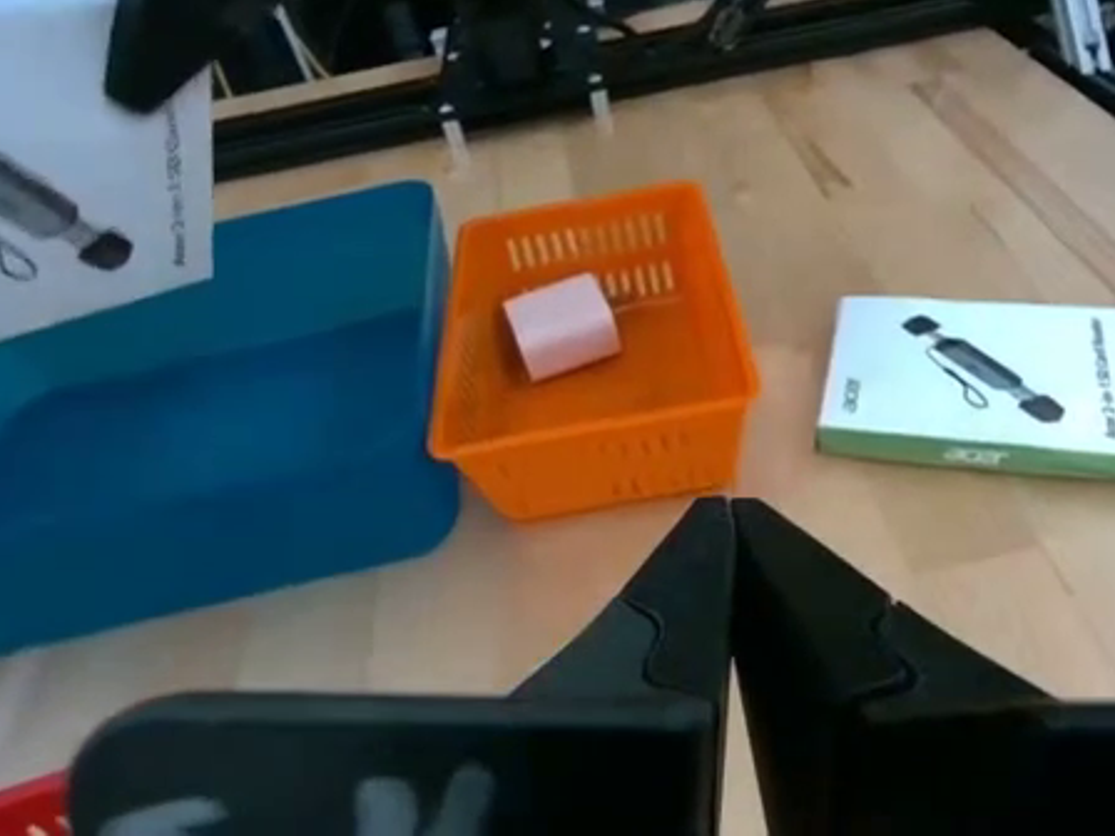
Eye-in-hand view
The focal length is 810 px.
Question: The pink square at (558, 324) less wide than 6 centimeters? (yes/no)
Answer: Yes

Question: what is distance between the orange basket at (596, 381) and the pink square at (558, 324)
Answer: They're about 3.1 centimeters apart.

